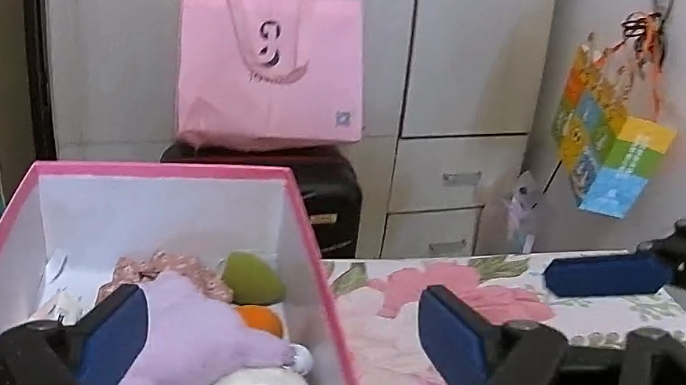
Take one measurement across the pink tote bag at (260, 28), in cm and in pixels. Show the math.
Actual span ≈ 31.1 cm
Opposite edges: (180, 28), (362, 28)
Span in pixels = 362 - 180 = 182 px
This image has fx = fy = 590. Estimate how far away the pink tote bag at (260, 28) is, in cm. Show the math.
Distance = focal length × actual span / span in pixels = 590 × 31.1 / 182 = 100.8 cm
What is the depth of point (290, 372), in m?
0.32
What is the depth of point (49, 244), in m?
0.46
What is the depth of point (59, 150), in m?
1.09
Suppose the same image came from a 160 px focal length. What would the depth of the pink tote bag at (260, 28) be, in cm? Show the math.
Distance = focal length × actual span / span in pixels = 160 × 31.1 / 182 = 27.3 cm
